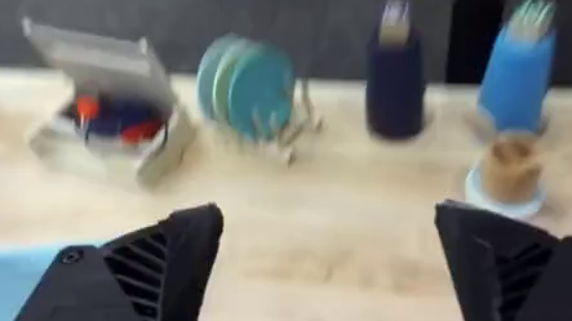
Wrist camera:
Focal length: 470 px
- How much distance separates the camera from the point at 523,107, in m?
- 0.493 metres
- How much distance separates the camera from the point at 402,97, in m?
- 0.532 metres
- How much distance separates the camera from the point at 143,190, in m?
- 0.596 metres
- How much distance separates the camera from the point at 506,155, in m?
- 0.453 metres
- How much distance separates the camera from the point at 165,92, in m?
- 0.588 metres
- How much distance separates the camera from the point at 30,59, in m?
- 1.307 metres
